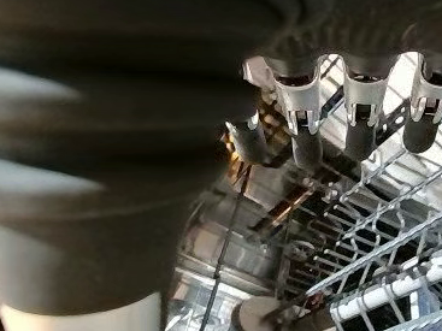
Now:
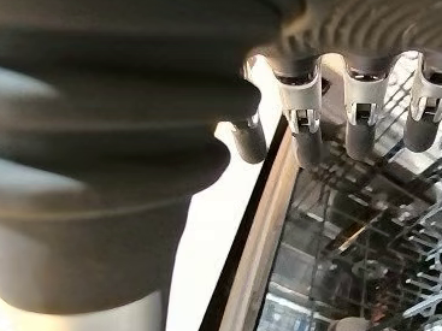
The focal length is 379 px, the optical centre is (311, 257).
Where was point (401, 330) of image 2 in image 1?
[311, 310]
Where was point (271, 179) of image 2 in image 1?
hidden
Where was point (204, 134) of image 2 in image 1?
on the gripper
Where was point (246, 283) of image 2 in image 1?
hidden
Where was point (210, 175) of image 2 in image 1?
on the gripper
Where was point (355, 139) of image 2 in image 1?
on the gripper
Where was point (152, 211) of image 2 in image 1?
on the gripper
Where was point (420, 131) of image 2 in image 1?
on the gripper
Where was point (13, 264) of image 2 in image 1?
on the gripper
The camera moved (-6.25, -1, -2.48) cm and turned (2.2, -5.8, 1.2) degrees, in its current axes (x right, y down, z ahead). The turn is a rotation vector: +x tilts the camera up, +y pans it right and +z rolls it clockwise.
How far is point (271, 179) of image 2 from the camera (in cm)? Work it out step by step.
Same point in image 1: hidden, so can't triangulate
Depth ≈ 38.2 cm
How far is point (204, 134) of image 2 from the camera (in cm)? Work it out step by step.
Same point in image 1: it moves with the camera, so can't triangulate
Depth ≈ 6.1 cm
